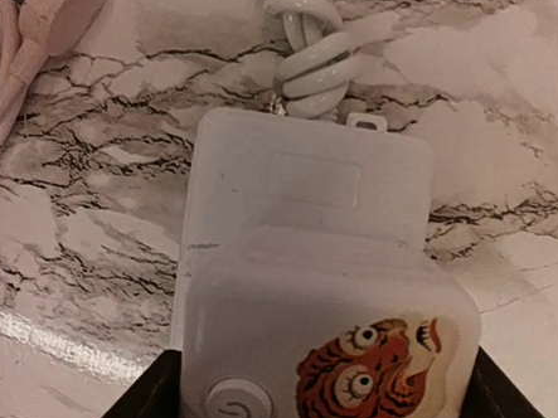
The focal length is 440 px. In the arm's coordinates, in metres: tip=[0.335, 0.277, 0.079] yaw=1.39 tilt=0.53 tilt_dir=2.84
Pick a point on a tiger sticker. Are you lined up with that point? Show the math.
Tiger sticker: at (369, 380)
Spot straight below the gripper: (306, 370)
Gap right in the picture ≈ 0.009 m
Gap up in the picture ≈ 0.010 m (measured in the arm's xy plane; from this camera angle, the point appears below the landing spot)
Picture right, in the arm's axes = (cos(yaw), sin(yaw)) = (cos(1.39), sin(1.39)) = (0.180, 0.984)
Picture up, in the arm's axes = (-sin(yaw), cos(yaw)) = (-0.984, 0.180)
Move = gap right · picture right + gap up · picture up = 0.009 · (0.180, 0.984) + 0.010 · (-0.984, 0.180) = (-0.008, 0.011) m
Target = tip + move = (0.335, 0.277) + (-0.008, 0.011) = (0.327, 0.288) m
Length of the move = √((-0.008)² + 0.011²) = 0.014 m
Lined up (within 0.02 m)? 0.014 < 0.02, so yes
